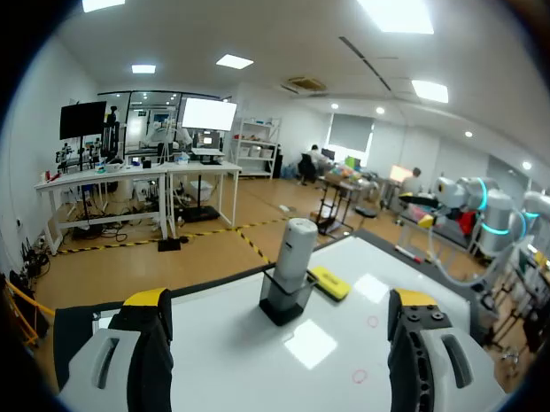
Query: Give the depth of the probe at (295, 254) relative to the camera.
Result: About 27.2 centimetres.
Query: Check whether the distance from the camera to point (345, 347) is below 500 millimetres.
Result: Yes
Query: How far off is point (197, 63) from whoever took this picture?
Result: The camera is 280.6 centimetres from point (197, 63).
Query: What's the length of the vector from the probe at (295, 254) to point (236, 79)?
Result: roughly 490.7 centimetres
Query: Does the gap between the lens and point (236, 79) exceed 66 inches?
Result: Yes
